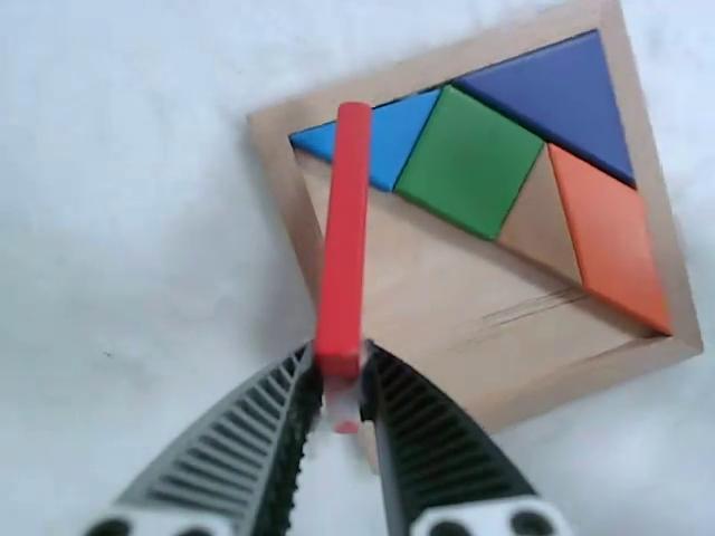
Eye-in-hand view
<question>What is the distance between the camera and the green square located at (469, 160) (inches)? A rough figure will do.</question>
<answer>about 6 inches</answer>
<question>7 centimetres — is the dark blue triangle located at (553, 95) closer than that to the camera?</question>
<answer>no</answer>
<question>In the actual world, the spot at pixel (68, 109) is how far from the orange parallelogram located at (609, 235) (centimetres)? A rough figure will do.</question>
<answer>about 16 centimetres</answer>
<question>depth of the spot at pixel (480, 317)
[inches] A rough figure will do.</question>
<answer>about 6 inches</answer>
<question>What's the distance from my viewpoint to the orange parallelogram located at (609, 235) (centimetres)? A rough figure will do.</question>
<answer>about 15 centimetres</answer>
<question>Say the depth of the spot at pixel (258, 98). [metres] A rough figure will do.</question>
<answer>about 0.14 metres</answer>
